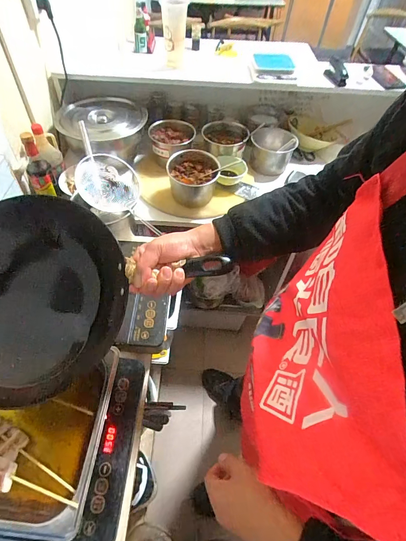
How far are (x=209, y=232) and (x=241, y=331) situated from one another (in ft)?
3.478

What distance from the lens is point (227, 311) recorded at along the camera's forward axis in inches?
49.36

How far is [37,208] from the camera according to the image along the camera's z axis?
0.467 metres

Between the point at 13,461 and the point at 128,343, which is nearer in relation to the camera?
the point at 13,461

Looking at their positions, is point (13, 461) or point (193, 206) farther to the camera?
point (193, 206)

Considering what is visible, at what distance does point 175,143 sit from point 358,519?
1.005 meters

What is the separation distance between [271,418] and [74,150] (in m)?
0.930

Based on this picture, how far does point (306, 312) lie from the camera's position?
1.021 ft

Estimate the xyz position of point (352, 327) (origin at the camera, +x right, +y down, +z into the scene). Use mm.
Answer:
(112, 42, 244)

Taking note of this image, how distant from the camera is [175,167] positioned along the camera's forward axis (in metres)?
0.914

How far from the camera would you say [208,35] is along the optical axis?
214.6cm

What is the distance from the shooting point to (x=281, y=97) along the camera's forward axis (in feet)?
3.686

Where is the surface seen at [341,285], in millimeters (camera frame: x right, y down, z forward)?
(113, 12, 265)

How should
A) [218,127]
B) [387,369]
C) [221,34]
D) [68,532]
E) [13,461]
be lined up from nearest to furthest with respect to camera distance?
[387,369] → [68,532] → [13,461] → [218,127] → [221,34]

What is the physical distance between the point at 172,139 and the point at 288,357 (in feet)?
2.920

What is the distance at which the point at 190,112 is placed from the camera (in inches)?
45.29

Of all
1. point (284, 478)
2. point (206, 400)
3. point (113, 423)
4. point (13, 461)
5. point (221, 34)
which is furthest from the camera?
point (221, 34)

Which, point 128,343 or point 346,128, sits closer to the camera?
point 128,343

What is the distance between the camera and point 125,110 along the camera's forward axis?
1.009 meters

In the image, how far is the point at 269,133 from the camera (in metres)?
1.040

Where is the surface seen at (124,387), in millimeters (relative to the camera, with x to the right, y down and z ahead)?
(-148, 217, 583)

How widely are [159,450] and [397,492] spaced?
1.113 meters

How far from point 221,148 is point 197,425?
101.6 centimetres
